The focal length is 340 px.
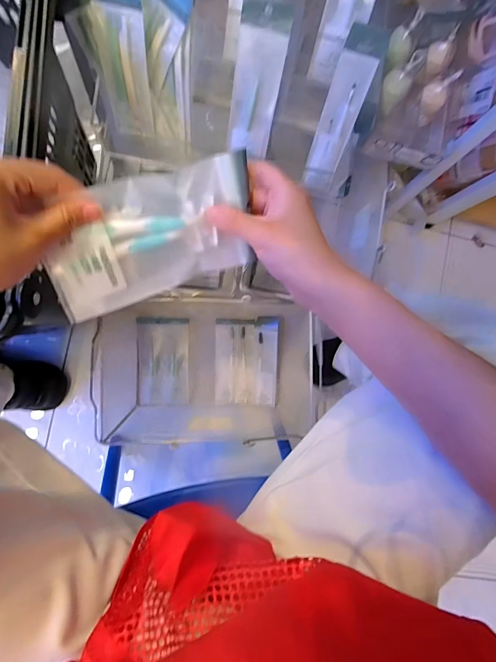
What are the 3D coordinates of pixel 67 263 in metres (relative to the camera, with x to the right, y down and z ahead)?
(-0.126, -0.048, 0.238)

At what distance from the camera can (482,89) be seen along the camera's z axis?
1.931 ft

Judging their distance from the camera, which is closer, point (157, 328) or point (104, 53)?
point (104, 53)

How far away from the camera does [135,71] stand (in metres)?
0.40

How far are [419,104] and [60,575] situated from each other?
0.74 meters

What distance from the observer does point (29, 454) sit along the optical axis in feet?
1.19

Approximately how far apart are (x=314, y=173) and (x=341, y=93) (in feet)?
0.33

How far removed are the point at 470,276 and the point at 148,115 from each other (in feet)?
2.73

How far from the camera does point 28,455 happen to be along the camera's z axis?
36.1 cm

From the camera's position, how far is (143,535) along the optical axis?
390mm

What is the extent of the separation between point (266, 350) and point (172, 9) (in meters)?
0.52

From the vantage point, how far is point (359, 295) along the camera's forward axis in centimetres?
23.8

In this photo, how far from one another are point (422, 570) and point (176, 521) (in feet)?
0.81

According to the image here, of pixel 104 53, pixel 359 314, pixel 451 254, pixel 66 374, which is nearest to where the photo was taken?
pixel 359 314

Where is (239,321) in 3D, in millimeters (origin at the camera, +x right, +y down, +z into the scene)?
(-19, -20, 724)

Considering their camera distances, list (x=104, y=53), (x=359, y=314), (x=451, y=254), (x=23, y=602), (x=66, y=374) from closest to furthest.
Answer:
(x=359, y=314), (x=23, y=602), (x=104, y=53), (x=66, y=374), (x=451, y=254)

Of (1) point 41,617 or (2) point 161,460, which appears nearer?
(1) point 41,617

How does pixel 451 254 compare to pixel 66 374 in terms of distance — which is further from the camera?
pixel 451 254

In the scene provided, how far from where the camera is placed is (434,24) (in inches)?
20.62

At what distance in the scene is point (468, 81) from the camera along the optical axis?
605 millimetres

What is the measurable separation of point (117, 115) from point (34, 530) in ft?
1.61

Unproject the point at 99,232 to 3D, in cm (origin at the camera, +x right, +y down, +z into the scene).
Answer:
(-10.5, -6.9, 23.9)

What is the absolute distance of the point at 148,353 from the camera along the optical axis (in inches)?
27.47
